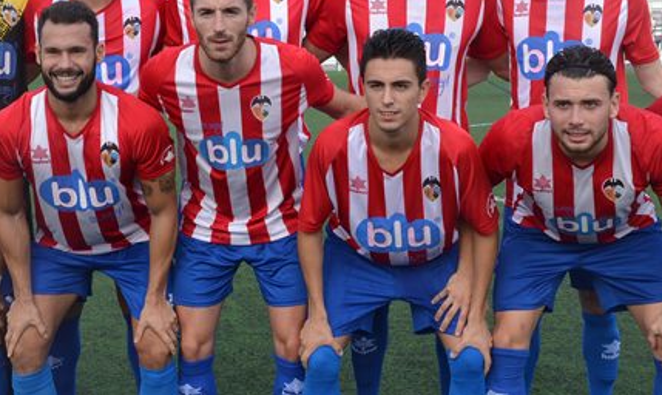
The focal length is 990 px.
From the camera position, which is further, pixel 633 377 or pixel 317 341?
pixel 633 377

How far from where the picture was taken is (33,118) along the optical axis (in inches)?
132

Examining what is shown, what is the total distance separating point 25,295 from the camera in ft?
11.3

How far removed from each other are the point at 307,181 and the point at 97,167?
71cm

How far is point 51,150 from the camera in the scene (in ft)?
11.0

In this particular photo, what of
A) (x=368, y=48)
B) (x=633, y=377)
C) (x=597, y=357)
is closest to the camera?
(x=368, y=48)

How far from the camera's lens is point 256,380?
4596mm

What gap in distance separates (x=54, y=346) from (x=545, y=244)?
194 centimetres

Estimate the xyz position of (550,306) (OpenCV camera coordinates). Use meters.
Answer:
(0.78, 0.39, 3.51)

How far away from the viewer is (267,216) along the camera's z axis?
141 inches

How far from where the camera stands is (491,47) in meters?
4.06

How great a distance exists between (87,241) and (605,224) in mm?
1809

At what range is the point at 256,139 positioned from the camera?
352 cm

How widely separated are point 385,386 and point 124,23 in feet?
6.46

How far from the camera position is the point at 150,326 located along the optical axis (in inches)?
133

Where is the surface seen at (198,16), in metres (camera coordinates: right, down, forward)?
(-0.45, -0.61, 3.33)

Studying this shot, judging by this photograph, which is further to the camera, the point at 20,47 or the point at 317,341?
the point at 20,47

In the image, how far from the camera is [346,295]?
346 cm

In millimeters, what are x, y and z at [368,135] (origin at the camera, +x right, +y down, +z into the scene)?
(126, -212, 3351)

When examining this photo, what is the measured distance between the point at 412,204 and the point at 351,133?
1.05 feet

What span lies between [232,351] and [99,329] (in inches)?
32.4

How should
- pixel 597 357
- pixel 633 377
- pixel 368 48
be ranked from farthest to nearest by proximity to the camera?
pixel 633 377, pixel 597 357, pixel 368 48
